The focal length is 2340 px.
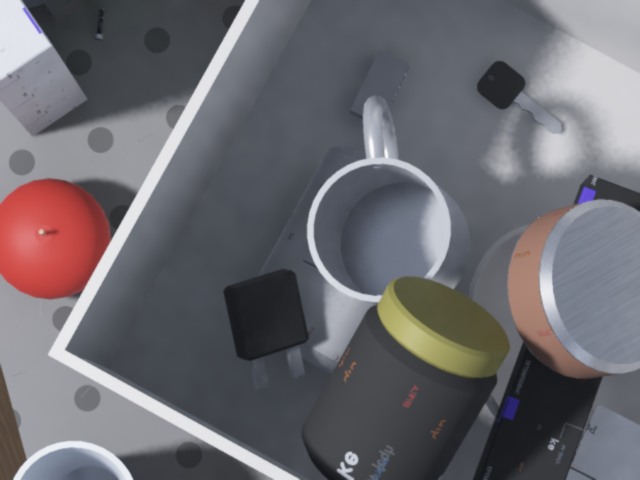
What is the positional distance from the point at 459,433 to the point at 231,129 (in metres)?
0.25

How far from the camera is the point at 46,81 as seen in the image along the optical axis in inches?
47.66

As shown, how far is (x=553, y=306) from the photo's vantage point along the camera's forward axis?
110.7 cm

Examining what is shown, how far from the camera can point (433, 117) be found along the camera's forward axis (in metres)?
1.31

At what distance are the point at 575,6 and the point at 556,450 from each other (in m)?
0.24

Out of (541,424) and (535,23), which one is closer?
(541,424)

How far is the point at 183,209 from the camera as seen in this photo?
125.4 cm

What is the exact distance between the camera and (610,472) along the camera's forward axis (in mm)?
1224

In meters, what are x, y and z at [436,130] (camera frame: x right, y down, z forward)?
(0.066, -0.062, 1.313)

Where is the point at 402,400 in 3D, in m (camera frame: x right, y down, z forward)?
(0.038, 0.075, 1.089)

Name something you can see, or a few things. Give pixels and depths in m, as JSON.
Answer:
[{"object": "can", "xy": [579, 289], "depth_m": 1.116}, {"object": "key", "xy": [512, 93], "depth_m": 1.312}]

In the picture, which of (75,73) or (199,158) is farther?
(75,73)

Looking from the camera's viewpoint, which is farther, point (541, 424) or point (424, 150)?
point (424, 150)

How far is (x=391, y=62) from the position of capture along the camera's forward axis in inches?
51.33

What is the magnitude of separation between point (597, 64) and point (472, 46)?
0.07m

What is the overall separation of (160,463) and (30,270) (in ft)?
0.44

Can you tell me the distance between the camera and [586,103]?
131.5cm

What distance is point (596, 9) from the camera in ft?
4.03
